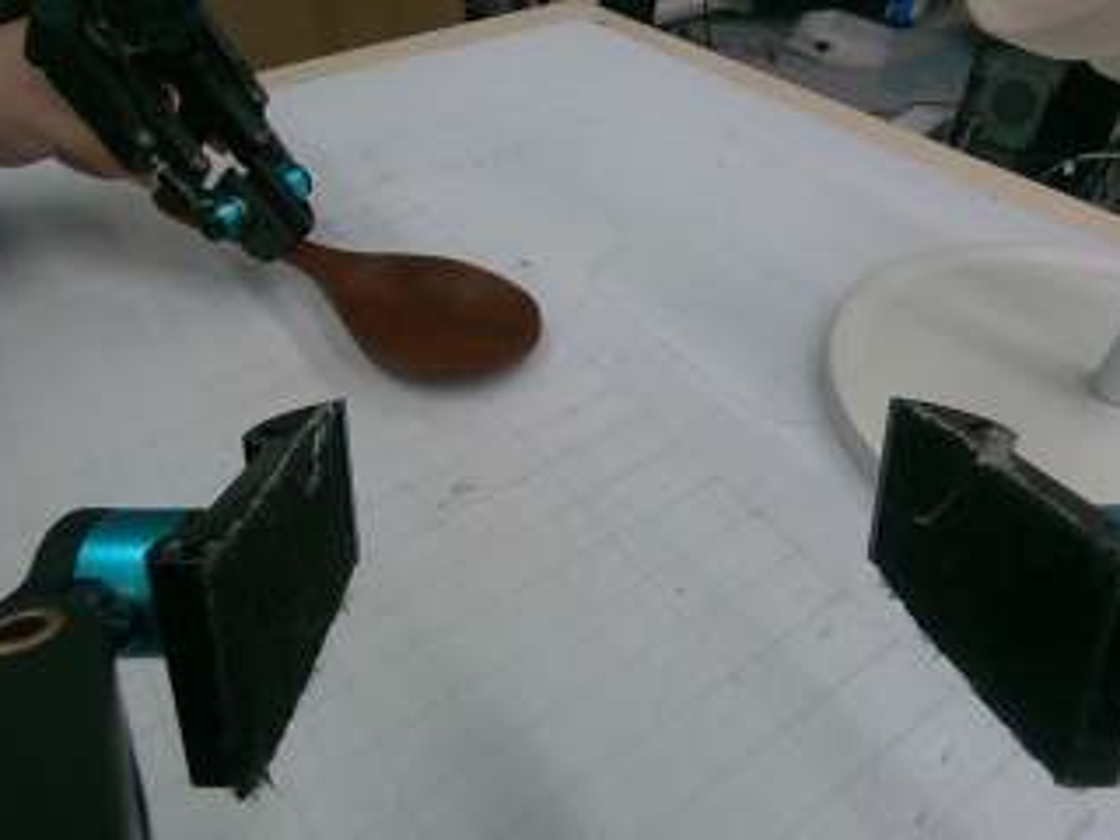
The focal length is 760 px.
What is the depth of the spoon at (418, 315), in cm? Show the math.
Real size: about 9.2 cm
Edge pixels: (332, 304), (540, 331)
Apparent size = sqrt((540 - 332)^2 + (331 - 304)^2) = 210 px
Depth = focal length * real size / apparent size = 760 * 9.2 / 210 = 33.3 cm
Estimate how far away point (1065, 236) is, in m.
0.378
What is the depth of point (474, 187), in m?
0.435
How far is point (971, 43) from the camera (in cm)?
235.4
